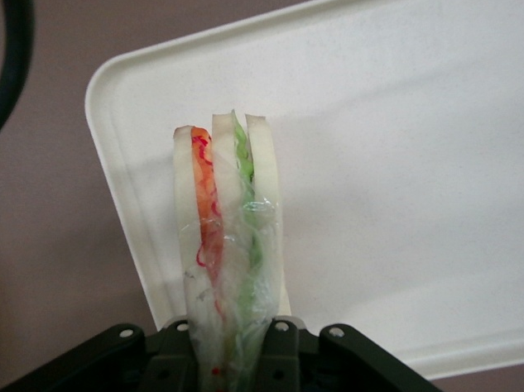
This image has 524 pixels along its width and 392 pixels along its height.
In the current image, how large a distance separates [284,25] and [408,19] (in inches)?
3.07

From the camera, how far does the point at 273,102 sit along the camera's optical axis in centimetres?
21.2

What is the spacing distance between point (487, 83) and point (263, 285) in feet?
0.657

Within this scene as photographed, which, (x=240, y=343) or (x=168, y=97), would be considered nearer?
(x=240, y=343)

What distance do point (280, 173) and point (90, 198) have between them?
0.452 ft

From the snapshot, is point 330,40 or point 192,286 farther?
point 330,40

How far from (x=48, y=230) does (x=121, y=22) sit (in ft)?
0.515

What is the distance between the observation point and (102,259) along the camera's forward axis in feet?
0.788

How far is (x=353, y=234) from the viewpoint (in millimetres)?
224

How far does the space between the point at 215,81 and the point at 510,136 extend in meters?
0.198

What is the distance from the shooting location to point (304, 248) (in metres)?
0.227

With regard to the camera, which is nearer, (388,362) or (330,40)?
(388,362)

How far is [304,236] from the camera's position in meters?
0.226

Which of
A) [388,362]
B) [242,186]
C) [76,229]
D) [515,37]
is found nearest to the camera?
[388,362]

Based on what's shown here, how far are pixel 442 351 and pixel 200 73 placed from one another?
265 millimetres

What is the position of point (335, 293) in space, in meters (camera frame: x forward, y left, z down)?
(0.232, -0.053, 0.071)

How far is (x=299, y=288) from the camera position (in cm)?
23.2

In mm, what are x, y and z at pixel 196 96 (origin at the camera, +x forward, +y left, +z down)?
(213, 43, -66)

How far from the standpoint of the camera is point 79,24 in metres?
0.213

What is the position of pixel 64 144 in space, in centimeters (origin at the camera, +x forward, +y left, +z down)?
(22.7, 13.9, -3.6)

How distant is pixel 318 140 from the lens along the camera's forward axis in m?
0.215

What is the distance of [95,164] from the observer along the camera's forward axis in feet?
0.748

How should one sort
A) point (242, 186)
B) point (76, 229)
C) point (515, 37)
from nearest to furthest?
point (242, 186)
point (515, 37)
point (76, 229)
